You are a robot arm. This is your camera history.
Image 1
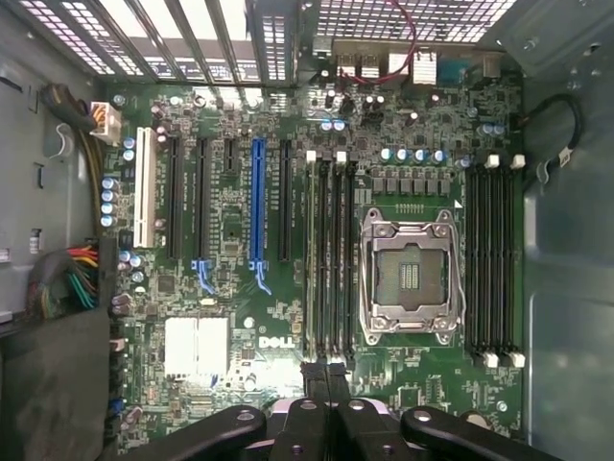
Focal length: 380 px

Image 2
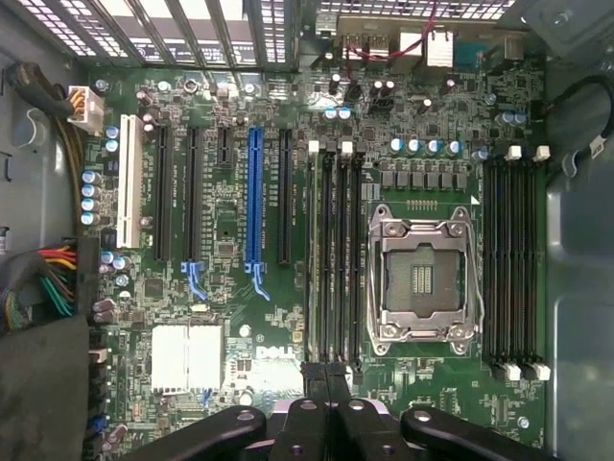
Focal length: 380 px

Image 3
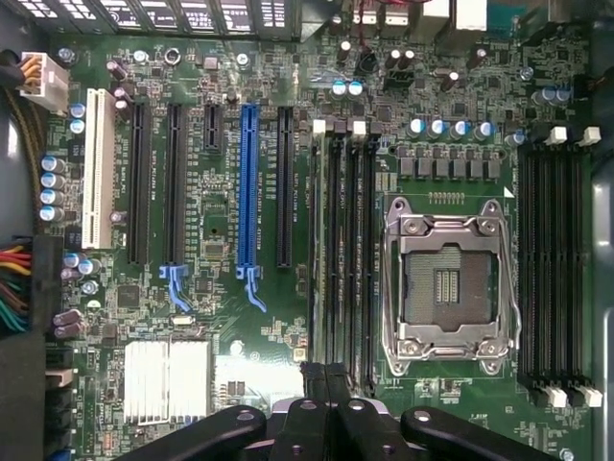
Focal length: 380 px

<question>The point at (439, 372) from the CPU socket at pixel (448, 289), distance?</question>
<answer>0.049 meters.</answer>
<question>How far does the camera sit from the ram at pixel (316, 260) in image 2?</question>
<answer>0.258 meters.</answer>
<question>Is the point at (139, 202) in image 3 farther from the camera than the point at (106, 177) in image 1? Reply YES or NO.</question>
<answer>NO.</answer>
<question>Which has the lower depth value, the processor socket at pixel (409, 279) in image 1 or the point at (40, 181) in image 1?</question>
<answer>The point at (40, 181) in image 1.</answer>
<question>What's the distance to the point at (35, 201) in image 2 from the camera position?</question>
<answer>0.218 meters.</answer>
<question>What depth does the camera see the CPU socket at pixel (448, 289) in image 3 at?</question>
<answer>0.219 meters.</answer>
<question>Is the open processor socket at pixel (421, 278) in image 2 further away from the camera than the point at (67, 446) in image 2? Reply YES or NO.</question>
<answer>YES.</answer>
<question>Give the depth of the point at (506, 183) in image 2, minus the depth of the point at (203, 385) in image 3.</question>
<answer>0.057 meters.</answer>
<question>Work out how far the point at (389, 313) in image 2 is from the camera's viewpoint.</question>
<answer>0.257 meters.</answer>
